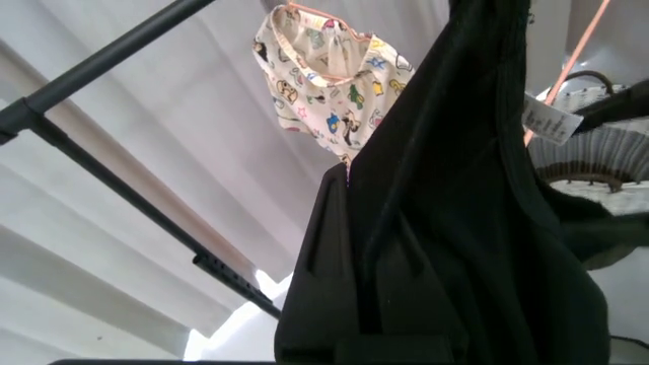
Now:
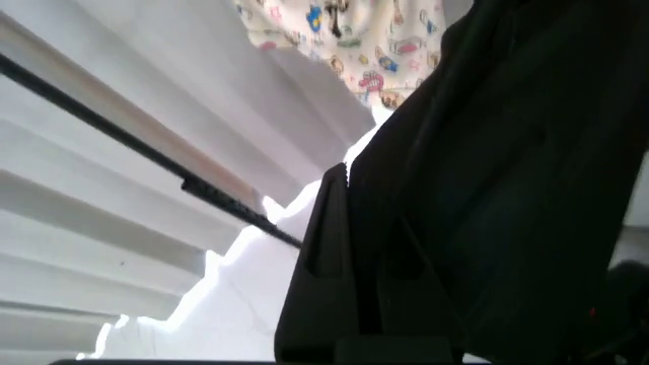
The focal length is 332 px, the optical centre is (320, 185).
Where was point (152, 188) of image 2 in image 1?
[153, 252]
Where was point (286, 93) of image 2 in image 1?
[292, 175]
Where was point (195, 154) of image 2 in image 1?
[199, 223]
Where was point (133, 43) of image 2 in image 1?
[165, 122]
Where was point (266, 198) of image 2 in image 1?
[258, 270]
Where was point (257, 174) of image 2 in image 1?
[254, 247]
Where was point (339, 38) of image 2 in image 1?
[349, 145]
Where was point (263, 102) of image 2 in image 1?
[270, 181]
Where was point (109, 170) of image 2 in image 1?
[116, 232]
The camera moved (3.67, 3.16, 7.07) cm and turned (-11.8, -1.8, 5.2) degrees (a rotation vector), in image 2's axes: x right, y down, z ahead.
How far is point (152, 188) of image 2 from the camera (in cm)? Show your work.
In image 1: (153, 252)
Lens distortion: small
Without the rotation = (153, 252) rotated by (11.8, 1.8, -5.2) degrees = (173, 196)
Disparity in x = 173 - 152 = 21 px
Pixels from centre = 173 - 320 = -147 px
Depth = (focal length * move right - pixels from centre * move ahead) / disparity = (332 * 3.67 - (-147) * 7.07) / 21 = (1218.44 - (-1039.29)) / 21 = 2257.73 / 21 = 107.5 cm
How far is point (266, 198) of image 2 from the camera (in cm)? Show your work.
In image 1: (258, 270)
Lens distortion: small
Without the rotation = (258, 270) rotated by (11.8, 1.8, -5.2) degrees = (275, 204)
Disparity in x = 275 - 266 = 9 px, too small to triangulate
Depth: about 138.1 cm
